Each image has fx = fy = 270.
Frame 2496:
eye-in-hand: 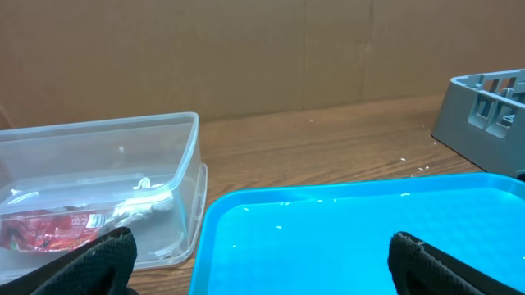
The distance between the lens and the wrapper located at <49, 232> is 29 cm.
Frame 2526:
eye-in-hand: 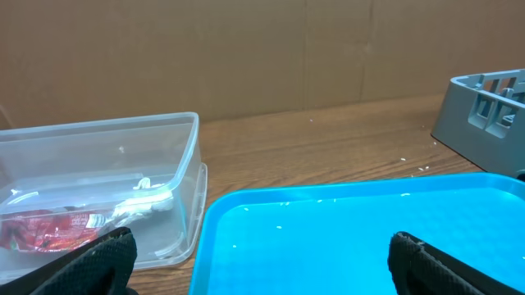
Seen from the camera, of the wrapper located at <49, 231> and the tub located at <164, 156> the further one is the tub.
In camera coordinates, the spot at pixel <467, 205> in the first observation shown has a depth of 33 cm.
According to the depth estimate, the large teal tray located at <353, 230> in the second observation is 31 cm from the camera.
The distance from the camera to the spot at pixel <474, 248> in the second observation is 28 cm.
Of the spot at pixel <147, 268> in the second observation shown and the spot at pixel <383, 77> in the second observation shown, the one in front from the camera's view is the spot at pixel <147, 268> in the second observation shown.
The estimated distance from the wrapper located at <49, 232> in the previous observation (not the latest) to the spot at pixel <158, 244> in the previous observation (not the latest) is 12 cm.
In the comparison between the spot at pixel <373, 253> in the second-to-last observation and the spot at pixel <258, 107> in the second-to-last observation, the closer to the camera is the spot at pixel <373, 253> in the second-to-last observation.
